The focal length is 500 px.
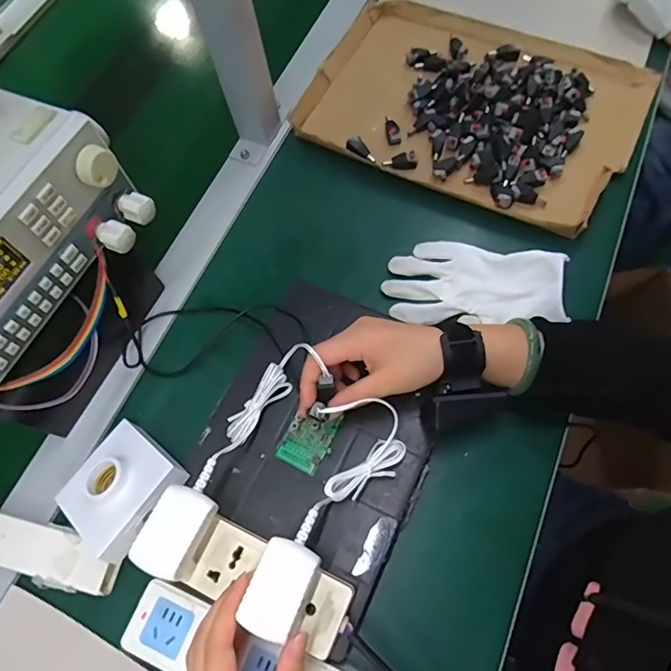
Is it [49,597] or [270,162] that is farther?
[270,162]

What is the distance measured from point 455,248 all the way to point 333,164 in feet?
0.584

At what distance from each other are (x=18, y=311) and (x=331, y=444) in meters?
0.268

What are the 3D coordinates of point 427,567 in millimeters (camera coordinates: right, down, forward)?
(80, 202, 437)

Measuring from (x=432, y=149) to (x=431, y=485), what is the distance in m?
0.373

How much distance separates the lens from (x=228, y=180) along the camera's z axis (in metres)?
0.593

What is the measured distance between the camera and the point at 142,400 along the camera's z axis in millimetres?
497

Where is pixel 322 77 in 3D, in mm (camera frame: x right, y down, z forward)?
(-15, -320, 616)

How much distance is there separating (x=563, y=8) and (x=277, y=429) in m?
0.727

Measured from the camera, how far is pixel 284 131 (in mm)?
596

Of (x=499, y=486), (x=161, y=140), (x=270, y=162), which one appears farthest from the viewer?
(x=161, y=140)

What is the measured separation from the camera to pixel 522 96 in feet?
1.851

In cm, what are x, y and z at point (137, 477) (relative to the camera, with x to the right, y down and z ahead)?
(-16.6, 11.9, 42.5)

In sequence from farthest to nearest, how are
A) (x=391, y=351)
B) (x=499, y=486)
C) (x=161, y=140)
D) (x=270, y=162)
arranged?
(x=161, y=140) → (x=270, y=162) → (x=499, y=486) → (x=391, y=351)

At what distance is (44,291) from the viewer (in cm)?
38.4

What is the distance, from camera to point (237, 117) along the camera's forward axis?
1.883 feet

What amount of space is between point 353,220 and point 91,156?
0.275 meters

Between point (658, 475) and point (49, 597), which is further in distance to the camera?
point (658, 475)

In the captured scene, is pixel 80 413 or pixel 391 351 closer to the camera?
pixel 391 351

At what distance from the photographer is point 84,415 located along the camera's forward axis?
492 mm

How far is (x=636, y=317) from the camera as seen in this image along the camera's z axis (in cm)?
87.4

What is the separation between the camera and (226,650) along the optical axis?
1.079 feet

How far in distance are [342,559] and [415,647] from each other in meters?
0.091
